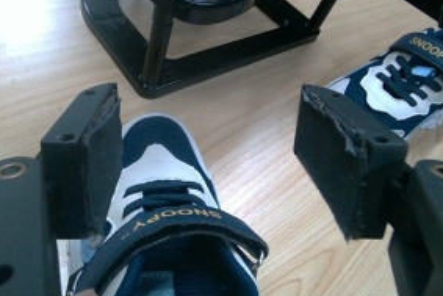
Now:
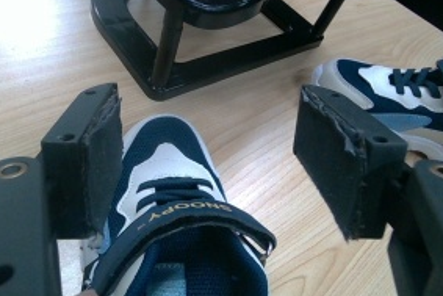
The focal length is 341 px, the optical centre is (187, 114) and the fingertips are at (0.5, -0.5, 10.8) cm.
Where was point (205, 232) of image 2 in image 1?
[194, 241]
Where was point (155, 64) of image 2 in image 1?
[146, 61]
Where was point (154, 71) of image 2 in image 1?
[144, 68]
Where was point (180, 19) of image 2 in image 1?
[170, 14]
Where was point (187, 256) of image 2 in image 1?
[176, 263]
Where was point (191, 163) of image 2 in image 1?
[182, 165]
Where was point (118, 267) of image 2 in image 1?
[100, 279]
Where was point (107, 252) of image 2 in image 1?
[90, 262]
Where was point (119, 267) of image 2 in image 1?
[101, 280]
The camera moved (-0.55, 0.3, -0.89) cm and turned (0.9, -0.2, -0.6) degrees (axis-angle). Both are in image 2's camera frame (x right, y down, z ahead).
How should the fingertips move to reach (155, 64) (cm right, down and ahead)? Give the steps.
In image 1: (146, 61)
Lens distortion: small
With the camera's turn undone = (146, 61) rotated by (-0.9, 0.2, 0.6) degrees = (148, 66)
Disparity in x = 148 - 155 = -7 px, too small to triangulate
Depth ≈ 29.7 cm
Right of the camera = (x - centre x) · depth / focal length = (155 - 187) · 29.7 / 341 = -2.8 cm
Down from the camera = (y - centre y) · depth / focal length = (64 - 114) · 29.7 / 341 = -4.4 cm
Offset = (right, down, depth) - fingertips = (-2.8, -4.4, 29.7) - (0.5, -0.5, 10.8) = (-3.3, -3.9, 18.9) cm
Is that point where the fingertips would close? no
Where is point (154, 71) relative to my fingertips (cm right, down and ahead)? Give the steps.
In image 1: (144, 68)
Lens distortion: small
With the camera's turn undone = (144, 68) rotated by (-0.9, 0.2, 0.6) degrees = (146, 73)
Disparity in x = 146 - 154 = -8 px, too small to triangulate
Depth ≈ 30.4 cm
Right of the camera = (x - centre x) · depth / focal length = (154 - 187) · 30.4 / 341 = -2.9 cm
Down from the camera = (y - centre y) · depth / focal length = (71 - 114) · 30.4 / 341 = -3.8 cm
Offset = (right, down, depth) - fingertips = (-2.9, -3.8, 30.4) - (0.5, -0.5, 10.8) = (-3.4, -3.3, 19.6) cm
Is that point where the fingertips would close? no
